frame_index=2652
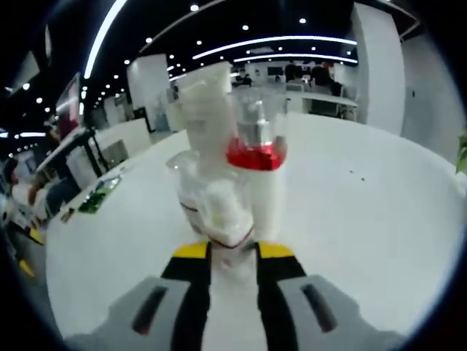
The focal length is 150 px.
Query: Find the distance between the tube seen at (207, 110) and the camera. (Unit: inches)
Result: 4.1 inches
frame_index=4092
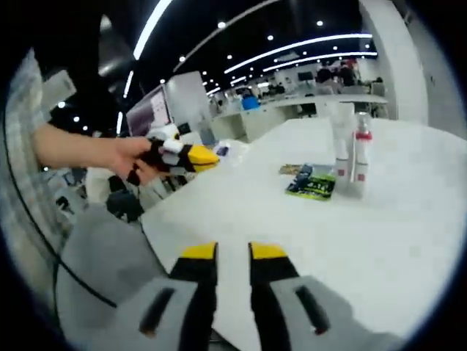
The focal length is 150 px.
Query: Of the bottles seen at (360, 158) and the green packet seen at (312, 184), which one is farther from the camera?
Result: the green packet
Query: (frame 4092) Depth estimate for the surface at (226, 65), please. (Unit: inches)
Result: 177.0 inches
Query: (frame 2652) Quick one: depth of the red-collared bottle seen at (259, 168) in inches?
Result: 3.6 inches
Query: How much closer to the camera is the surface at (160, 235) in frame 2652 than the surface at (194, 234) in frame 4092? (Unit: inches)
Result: 4.9 inches
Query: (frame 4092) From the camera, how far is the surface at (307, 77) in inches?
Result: 156.8 inches
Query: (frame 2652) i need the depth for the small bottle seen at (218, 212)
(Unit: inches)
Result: 3.5 inches
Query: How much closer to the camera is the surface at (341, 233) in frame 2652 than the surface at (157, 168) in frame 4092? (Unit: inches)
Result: 4.5 inches
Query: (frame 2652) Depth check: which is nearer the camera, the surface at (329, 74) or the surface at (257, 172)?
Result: the surface at (257, 172)
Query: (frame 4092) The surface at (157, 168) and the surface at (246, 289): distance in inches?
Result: 10.3 inches
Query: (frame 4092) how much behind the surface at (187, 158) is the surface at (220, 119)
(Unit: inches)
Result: 132.9 inches
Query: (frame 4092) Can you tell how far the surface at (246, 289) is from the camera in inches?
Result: 7.0 inches
